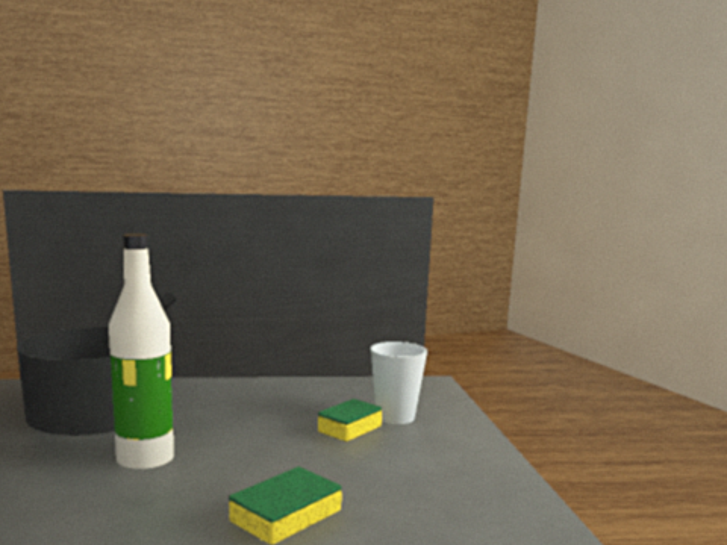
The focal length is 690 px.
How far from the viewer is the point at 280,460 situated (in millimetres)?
910

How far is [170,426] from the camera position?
35.01 inches

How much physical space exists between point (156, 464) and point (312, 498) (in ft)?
0.825

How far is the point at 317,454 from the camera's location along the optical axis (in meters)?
0.935

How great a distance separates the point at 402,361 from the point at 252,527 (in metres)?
0.390

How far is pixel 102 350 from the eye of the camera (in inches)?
44.65

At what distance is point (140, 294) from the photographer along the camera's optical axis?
848 mm

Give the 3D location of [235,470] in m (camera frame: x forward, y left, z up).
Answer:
(0.875, 0.168, -0.259)

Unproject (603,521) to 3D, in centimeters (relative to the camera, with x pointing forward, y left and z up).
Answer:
(209.0, -72.8, -75.8)

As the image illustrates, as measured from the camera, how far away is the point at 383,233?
1517mm

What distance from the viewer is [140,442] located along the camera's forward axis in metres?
0.859

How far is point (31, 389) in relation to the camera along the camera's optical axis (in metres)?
0.960

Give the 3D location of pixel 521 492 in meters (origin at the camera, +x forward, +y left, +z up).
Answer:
(0.855, -0.197, -0.275)

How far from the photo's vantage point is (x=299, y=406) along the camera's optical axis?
3.676ft

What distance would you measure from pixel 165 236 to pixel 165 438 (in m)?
0.655

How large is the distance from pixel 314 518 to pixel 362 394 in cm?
45.4

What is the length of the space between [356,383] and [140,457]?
48.0 cm
